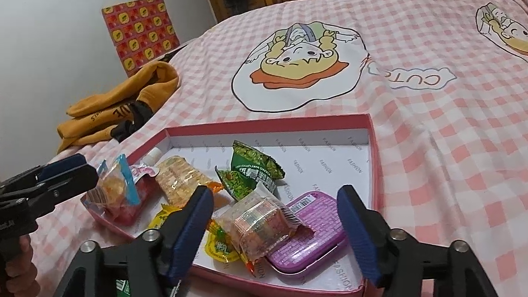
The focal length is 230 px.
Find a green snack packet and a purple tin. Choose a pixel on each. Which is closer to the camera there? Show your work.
Green snack packet: at (253, 163), depth ≈ 18.5 cm
Purple tin: at (306, 250), depth ≈ 11.8 cm
Compare the depths: 11.8 < 18.5
Closer to the camera: purple tin
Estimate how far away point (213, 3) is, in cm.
306.5
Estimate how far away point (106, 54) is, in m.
1.509
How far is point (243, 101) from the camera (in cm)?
38.1
